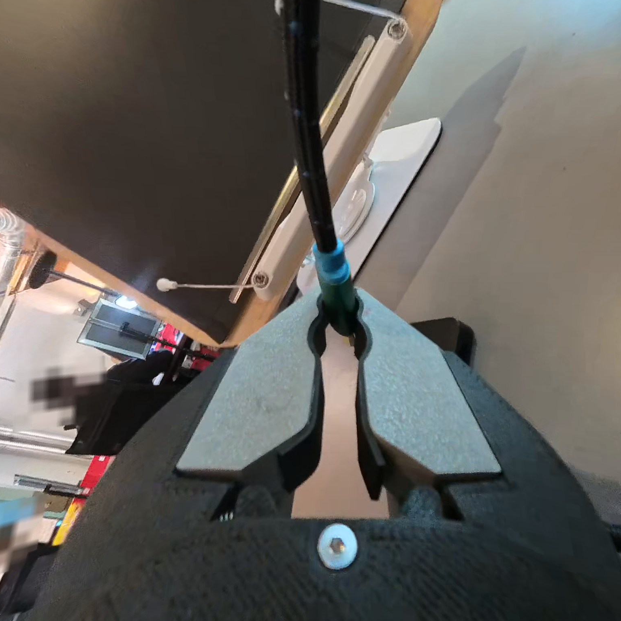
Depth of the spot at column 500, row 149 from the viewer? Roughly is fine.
around 8 in
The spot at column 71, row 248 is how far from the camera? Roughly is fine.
around 12 in
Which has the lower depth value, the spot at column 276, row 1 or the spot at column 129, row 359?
the spot at column 276, row 1
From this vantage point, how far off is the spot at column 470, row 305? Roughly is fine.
around 7 in
